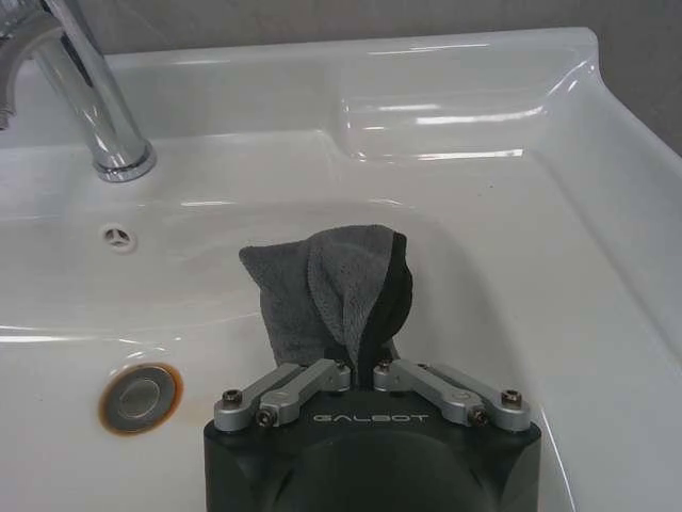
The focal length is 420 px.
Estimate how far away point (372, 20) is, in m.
0.34
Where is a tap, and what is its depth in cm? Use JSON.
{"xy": [50, 32], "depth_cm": 24.9}
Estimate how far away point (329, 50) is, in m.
0.34
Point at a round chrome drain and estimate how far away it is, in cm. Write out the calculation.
Location: (143, 395)
Edges: (102, 398), (177, 398)
Size in the image = 177 - 102 = 75 px
Actual size ≈ 6.4 cm
Depth = focal length × actual size / size in the image = 420 × 6.4 / 75 = 35.8 cm
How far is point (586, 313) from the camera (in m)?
0.24
